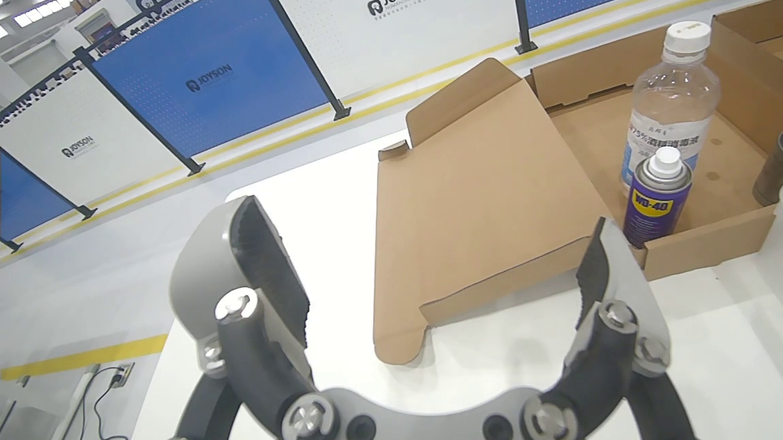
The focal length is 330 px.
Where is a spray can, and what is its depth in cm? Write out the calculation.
Location: (661, 185)
Opposite edges: (630, 188), (682, 207)
Size in the image = √((682 − 630)² + (207 − 188)²) = 55 px
Real size ≈ 4.3 cm
Distance from the camera = focal length × real size ÷ size in the image = 330 × 4.3 ÷ 55 = 25.8 cm
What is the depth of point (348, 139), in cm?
224.4
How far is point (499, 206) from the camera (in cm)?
36.6
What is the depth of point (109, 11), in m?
2.551
